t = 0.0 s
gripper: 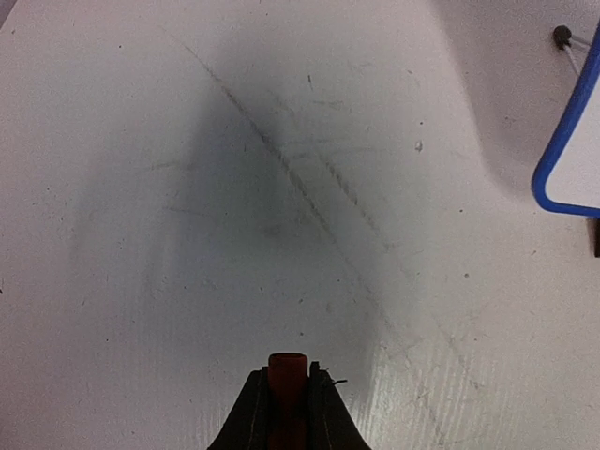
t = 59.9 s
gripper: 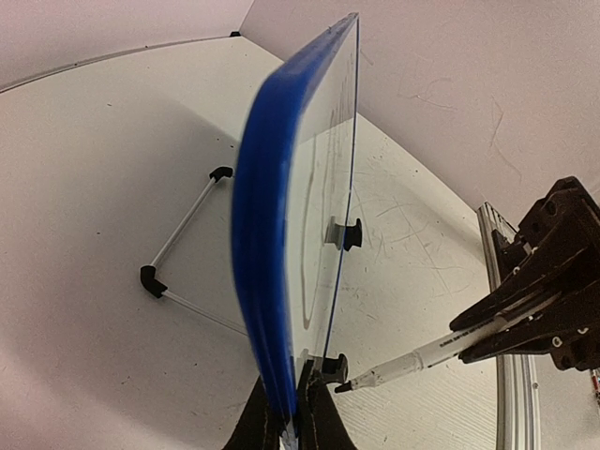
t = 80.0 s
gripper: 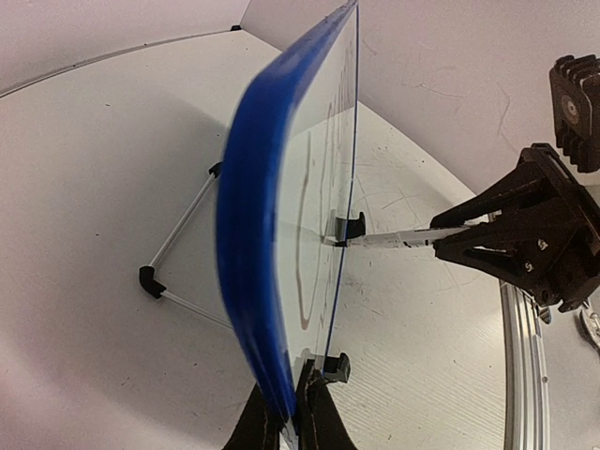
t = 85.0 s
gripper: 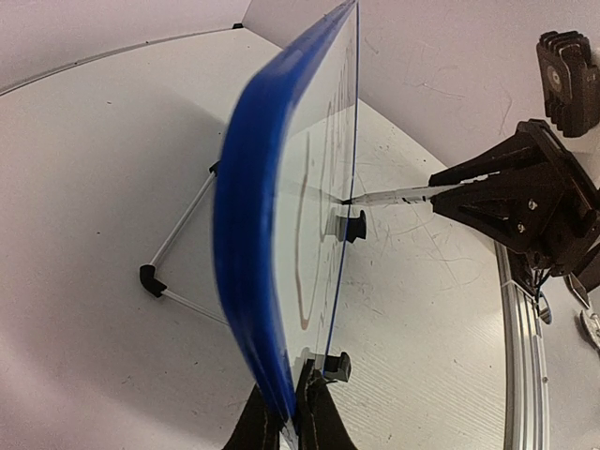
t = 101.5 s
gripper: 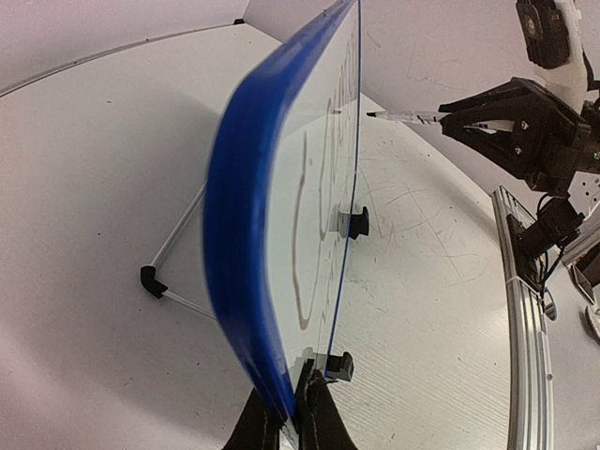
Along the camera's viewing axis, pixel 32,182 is 211 millimeters out.
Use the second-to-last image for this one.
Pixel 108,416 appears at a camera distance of 146 millimeters.
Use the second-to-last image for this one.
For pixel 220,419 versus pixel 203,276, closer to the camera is pixel 220,419.
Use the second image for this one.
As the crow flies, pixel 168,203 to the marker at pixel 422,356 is 241 millimeters.
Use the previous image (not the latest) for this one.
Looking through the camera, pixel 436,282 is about 371 millimeters away.
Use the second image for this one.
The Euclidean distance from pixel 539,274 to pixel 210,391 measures 206 millimeters.
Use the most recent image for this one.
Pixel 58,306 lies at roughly 172 millimeters from the camera.
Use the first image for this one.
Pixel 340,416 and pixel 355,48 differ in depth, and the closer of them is pixel 340,416.
